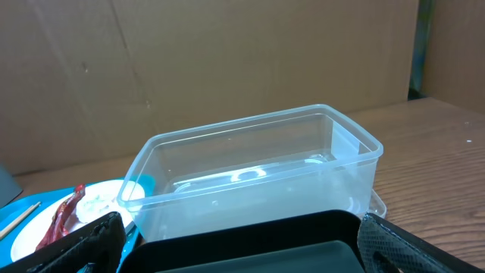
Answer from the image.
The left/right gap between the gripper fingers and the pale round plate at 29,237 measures 12.7 in to the left.
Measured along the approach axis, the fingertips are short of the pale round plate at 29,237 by 7.8 in.
